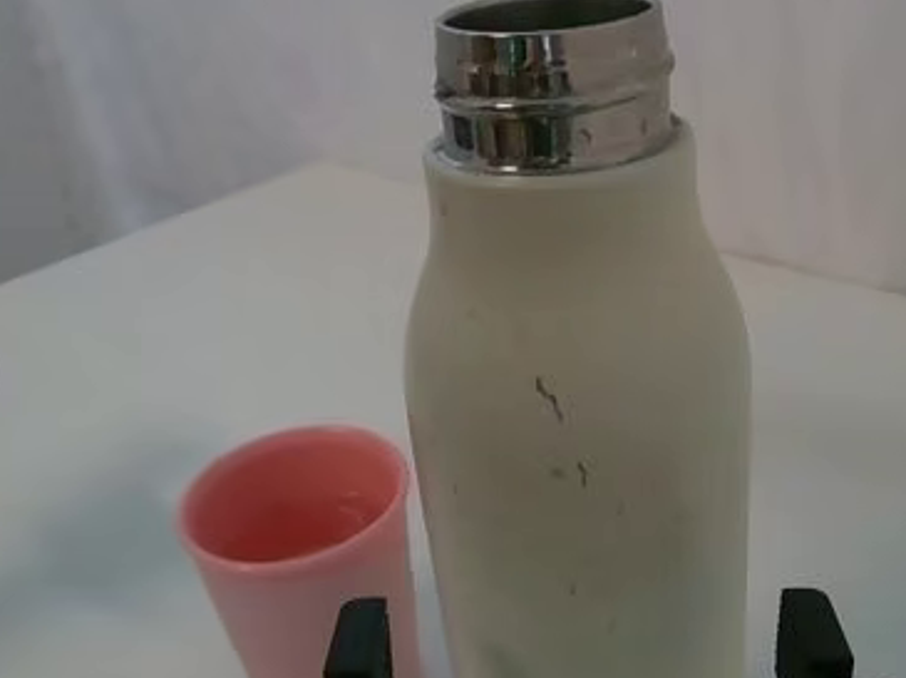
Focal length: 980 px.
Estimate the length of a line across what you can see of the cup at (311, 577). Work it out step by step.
True span ≈ 5.8 cm
Edges: (206, 584), (411, 571)
Span in the image = √((411 - 206)² + (584 - 571)²) = 205 px
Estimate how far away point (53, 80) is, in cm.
99.4
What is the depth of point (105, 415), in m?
0.499
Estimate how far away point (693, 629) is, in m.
0.190
